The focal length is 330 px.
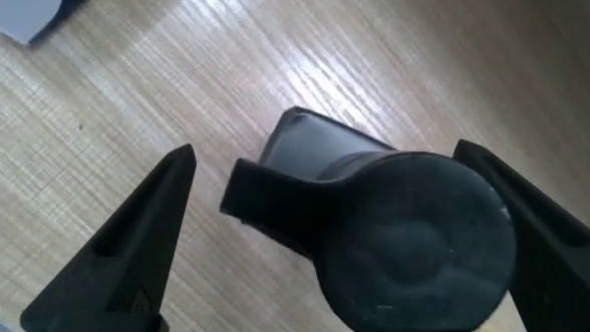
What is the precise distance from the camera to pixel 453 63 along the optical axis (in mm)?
192

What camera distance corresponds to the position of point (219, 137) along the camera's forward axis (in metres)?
0.175

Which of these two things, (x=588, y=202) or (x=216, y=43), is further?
(x=588, y=202)

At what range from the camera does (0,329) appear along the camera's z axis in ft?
0.552

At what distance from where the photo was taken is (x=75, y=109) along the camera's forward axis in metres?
0.163

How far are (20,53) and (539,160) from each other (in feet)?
0.966

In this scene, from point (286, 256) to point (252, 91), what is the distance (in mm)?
93

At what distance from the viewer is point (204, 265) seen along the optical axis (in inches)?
7.05

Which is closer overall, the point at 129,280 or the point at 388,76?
the point at 129,280

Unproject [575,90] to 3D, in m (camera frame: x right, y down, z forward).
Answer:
(0.178, -0.048, 0.207)

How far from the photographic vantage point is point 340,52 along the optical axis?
0.595ft

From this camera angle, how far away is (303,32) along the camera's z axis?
0.177 meters

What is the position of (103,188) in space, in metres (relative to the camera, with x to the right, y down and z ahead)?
(-0.098, 0.011, 0.168)

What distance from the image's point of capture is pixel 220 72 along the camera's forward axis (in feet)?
0.565

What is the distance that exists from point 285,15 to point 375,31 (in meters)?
0.051

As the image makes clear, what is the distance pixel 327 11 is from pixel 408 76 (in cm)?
5.9

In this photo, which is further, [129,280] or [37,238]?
[37,238]
